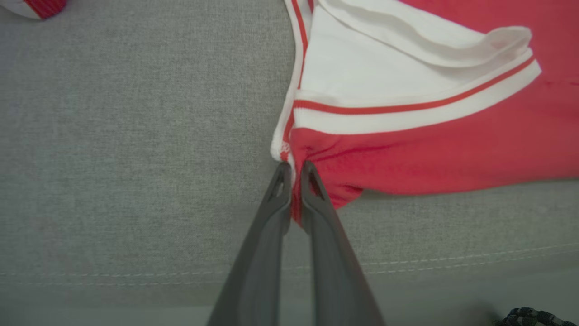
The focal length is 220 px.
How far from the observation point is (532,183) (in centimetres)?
13.6

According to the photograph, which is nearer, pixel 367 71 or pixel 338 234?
pixel 338 234

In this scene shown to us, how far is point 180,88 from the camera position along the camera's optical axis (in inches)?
5.18

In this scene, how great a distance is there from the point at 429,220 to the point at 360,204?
0.146 feet

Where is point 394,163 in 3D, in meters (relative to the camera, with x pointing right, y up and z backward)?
(0.062, -0.004, -0.130)

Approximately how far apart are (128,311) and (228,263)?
6.3cm

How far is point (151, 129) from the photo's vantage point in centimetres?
12.7

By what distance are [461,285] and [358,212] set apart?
0.081m

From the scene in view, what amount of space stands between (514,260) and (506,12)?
0.174 m

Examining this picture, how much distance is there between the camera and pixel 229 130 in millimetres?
129

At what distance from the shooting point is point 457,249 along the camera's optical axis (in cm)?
13.2

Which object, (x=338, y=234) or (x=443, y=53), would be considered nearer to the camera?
(x=338, y=234)

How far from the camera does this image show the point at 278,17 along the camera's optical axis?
0.475 feet

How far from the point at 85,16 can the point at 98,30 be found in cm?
1.8

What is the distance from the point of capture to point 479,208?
0.436 feet

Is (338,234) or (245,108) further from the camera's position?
(245,108)

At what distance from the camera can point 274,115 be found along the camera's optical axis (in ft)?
0.432

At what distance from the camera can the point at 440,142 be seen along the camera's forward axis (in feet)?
0.435

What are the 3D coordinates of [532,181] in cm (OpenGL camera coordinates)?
(15.9, -1.7, -13.6)

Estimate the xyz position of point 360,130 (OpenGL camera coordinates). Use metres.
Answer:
(0.041, 0.015, -0.128)

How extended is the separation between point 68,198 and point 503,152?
0.262m
